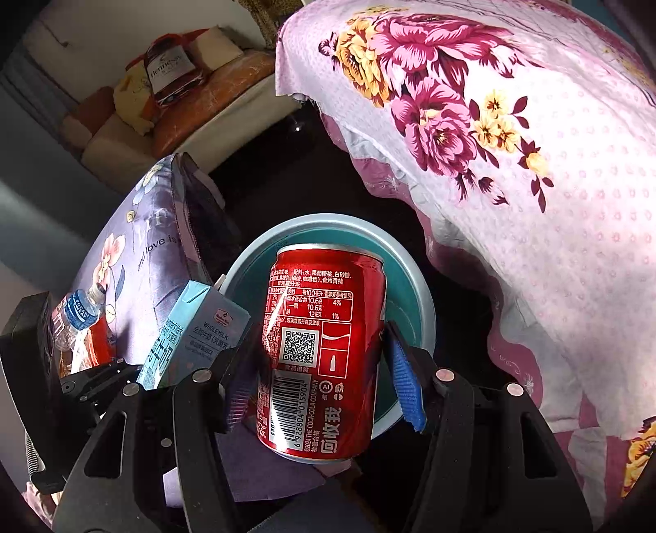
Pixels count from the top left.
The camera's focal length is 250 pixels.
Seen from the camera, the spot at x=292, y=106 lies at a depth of 93 cm.
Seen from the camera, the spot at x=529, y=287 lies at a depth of 17 cm.
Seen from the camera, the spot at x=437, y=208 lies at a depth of 29 cm.
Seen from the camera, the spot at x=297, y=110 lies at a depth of 102 cm.
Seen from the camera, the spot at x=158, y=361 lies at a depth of 14 cm.
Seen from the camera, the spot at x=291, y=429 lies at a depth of 8 cm.
